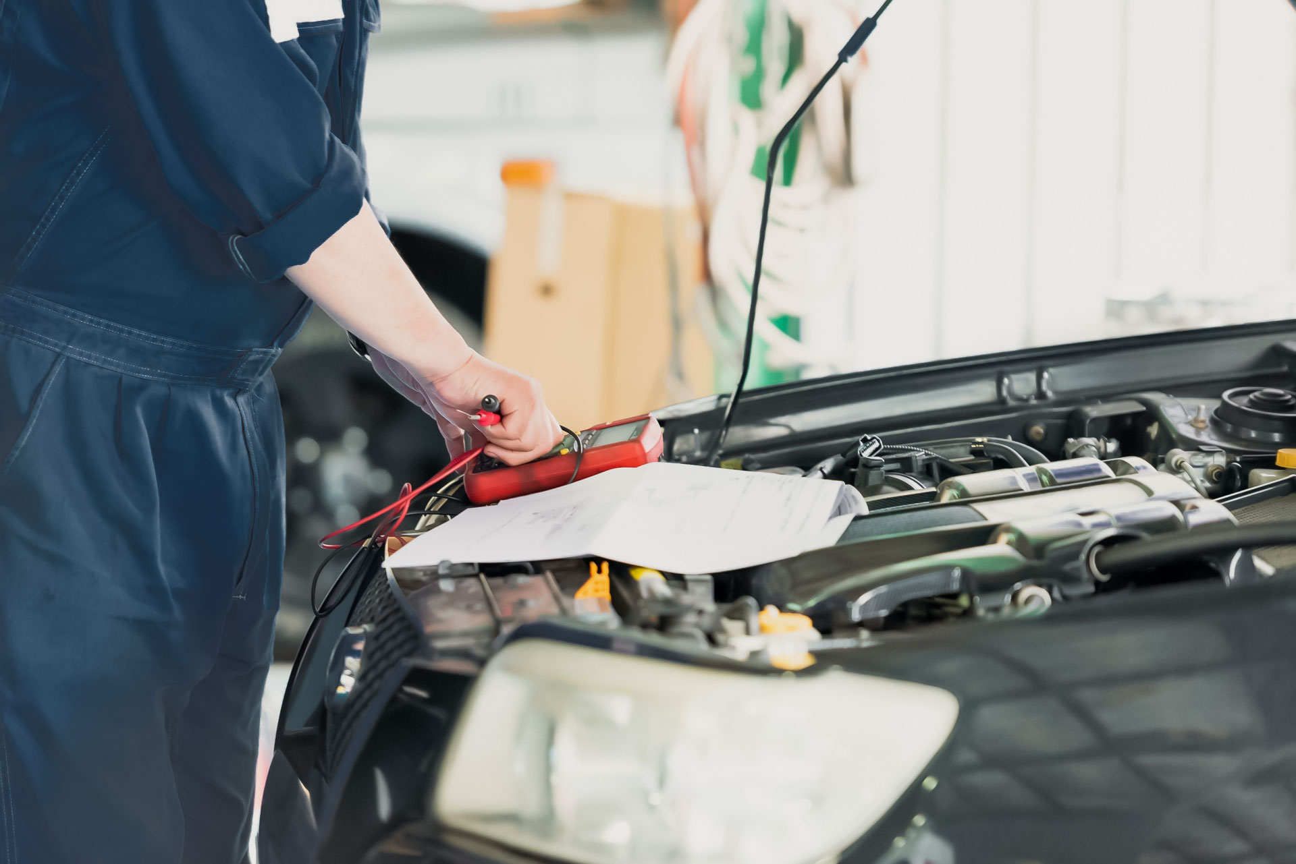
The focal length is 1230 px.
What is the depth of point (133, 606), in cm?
97.4
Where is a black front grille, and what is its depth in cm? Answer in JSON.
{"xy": [373, 664], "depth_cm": 80.9}
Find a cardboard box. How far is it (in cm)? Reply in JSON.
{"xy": [597, 302], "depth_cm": 269.9}
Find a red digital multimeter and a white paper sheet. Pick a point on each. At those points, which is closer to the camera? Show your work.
Red digital multimeter: pixel (563, 461), depth ≈ 106.0 cm
White paper sheet: pixel (651, 521), depth ≈ 91.7 cm
Compare the depths: 91.7 < 106.0
Answer: white paper sheet
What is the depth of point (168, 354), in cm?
100.5
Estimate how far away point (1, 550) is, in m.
0.94
